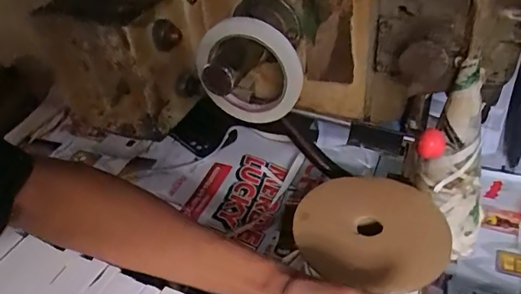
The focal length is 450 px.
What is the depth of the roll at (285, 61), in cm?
42.2
